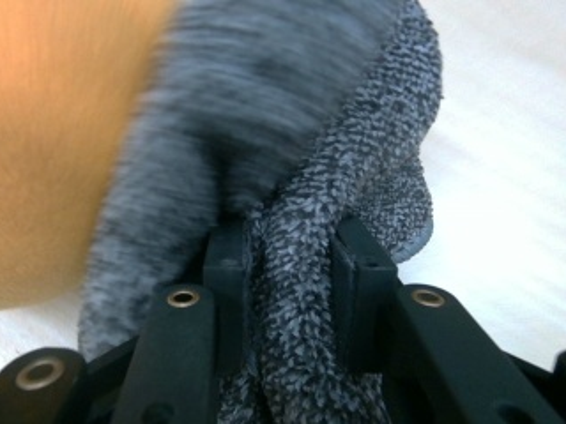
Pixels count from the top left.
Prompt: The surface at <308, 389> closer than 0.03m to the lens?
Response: No

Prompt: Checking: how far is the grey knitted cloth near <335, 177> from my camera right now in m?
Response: The grey knitted cloth near <335, 177> sits about 0.088m away.

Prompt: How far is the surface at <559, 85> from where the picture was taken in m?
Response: Maybe 0.196m.

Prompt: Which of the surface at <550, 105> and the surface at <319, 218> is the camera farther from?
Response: It would be the surface at <550, 105>.

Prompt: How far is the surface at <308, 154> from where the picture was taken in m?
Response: Roughly 0.088m from the viewpoint.

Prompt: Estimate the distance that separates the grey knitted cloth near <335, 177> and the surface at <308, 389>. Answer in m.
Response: It comes to 0.046m.

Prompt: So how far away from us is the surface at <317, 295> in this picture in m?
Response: The depth is 0.085m.

